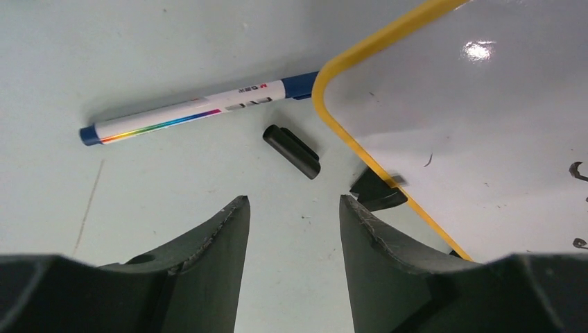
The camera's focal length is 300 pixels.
Input: If the gripper were to line up with the blue cap located at (x=89, y=135), would it shift left or right?
Output: Confirmed: left.
Input: Hey, is the hand aimed at the blue-capped marker located at (x=119, y=128) to within about 4.1 cm? True or false?
Output: False
Input: At what distance from the camera does the blue cap located at (x=89, y=135) appear (centimetres)? No need to be exact.
Output: The blue cap located at (x=89, y=135) sits about 14 cm away.
